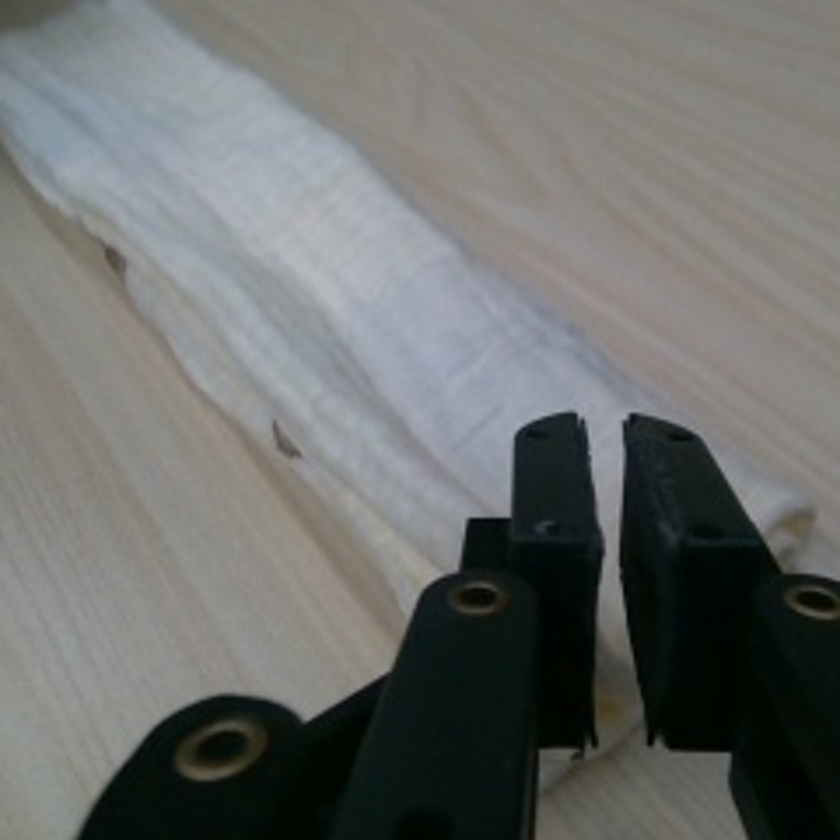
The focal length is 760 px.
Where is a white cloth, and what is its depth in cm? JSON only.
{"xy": [358, 341], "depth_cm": 18.0}
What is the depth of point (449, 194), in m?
0.226
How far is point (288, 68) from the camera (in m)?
0.272
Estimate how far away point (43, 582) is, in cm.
16.1
